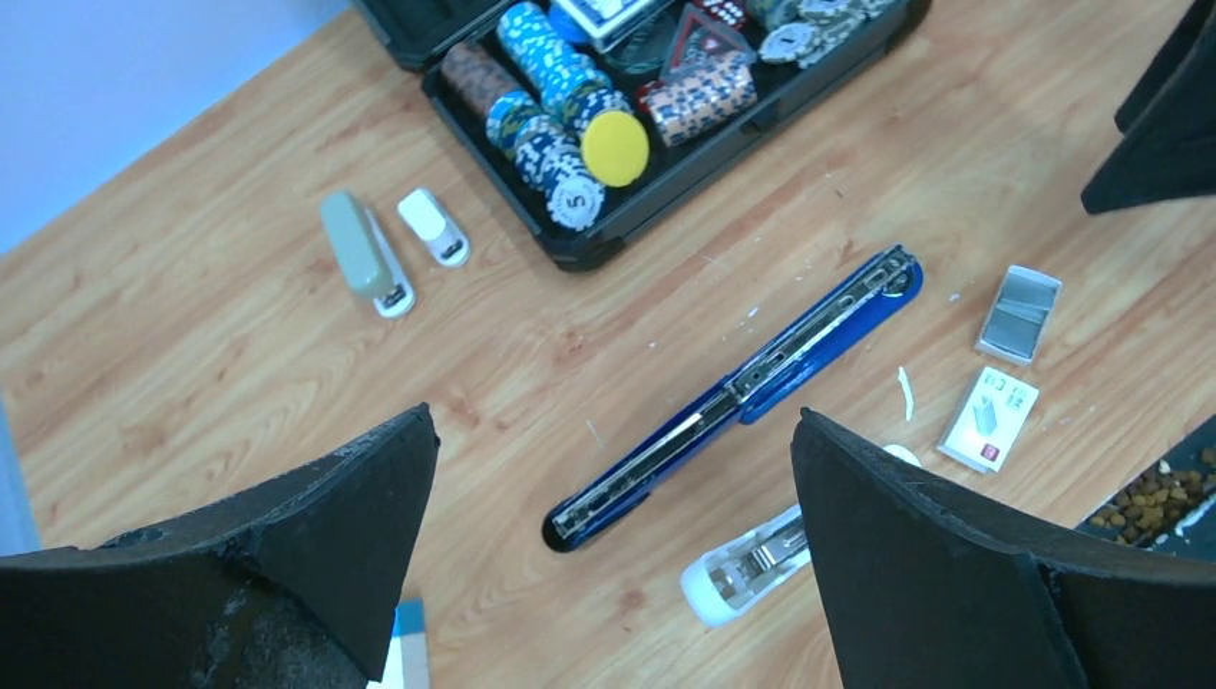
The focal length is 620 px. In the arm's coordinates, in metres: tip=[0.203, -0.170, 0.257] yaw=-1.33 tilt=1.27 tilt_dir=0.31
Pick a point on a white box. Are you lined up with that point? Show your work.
White box: pixel (985, 427)
Spot straight below the gripper: (702, 523)
Gap right in the picture: about 0.162 m
Gap up in the picture: about 0.049 m
Picture right, in the arm's axes = (cos(yaw), sin(yaw)) = (cos(-1.33), sin(-1.33)) = (0.238, -0.971)
Picture up, in the arm's axes = (-sin(yaw), cos(yaw)) = (0.971, 0.238)
Move = gap right * picture right + gap up * picture up = 0.162 * (0.238, -0.971) + 0.049 * (0.971, 0.238) = (0.086, -0.146) m
Goal = tip + move = (0.203, -0.170) + (0.086, -0.146) = (0.289, -0.316) m
Length of the move = sqrt(0.086^2 + (-0.146)^2) = 0.169 m
Lined up (within 0.02 m)? 0.169 >= 0.02, so no
